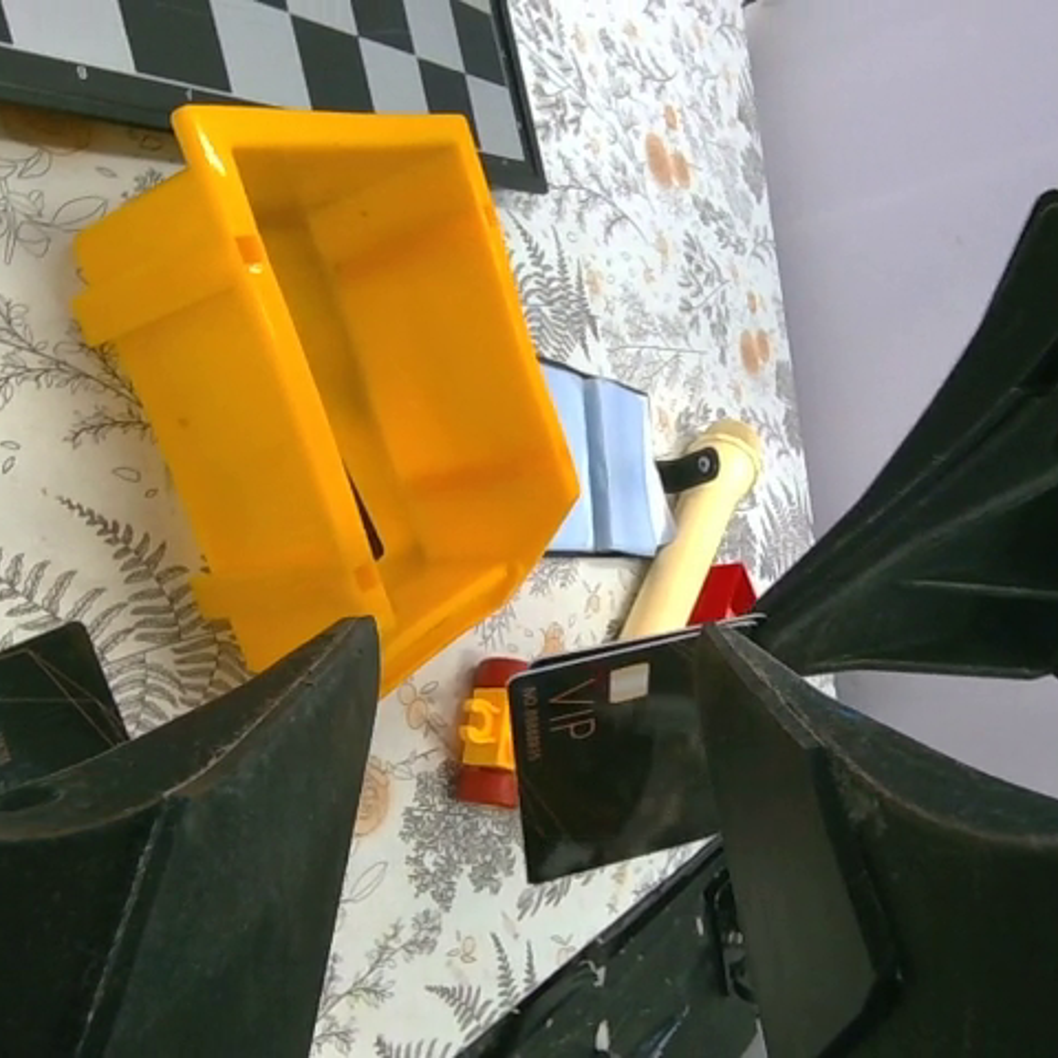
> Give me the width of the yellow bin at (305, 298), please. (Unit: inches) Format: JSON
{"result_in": 5.0}
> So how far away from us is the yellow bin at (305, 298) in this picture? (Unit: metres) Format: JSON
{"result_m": 0.323}
